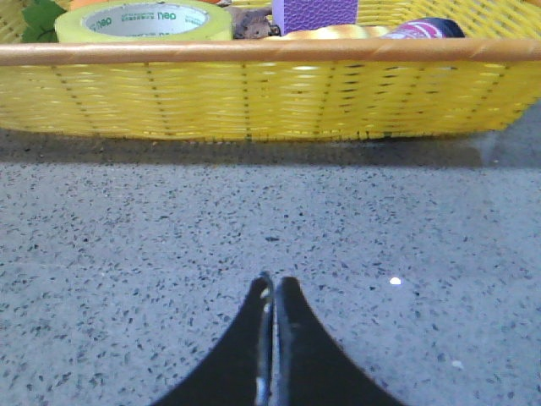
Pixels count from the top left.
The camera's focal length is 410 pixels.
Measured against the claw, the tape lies left.
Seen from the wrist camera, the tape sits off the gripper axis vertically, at 8.3 cm up.
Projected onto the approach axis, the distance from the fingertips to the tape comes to 23.6 cm.
